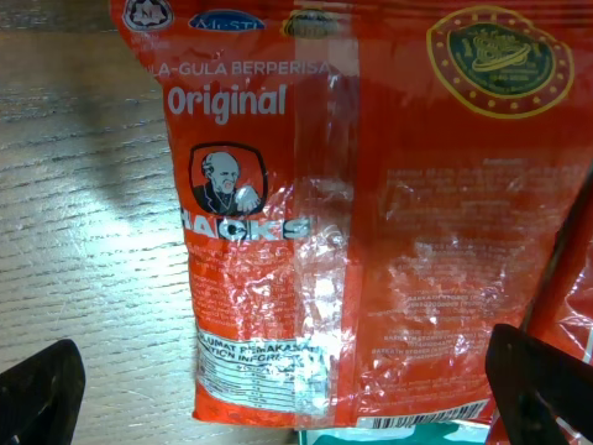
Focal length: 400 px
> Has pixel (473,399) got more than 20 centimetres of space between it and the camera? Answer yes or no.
No.
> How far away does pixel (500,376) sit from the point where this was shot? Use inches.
3.7 inches.
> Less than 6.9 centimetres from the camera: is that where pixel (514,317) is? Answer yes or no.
No.
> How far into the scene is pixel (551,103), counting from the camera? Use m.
0.080 metres.
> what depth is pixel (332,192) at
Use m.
0.086 metres.
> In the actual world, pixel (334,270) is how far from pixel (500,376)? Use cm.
4.4 centimetres.
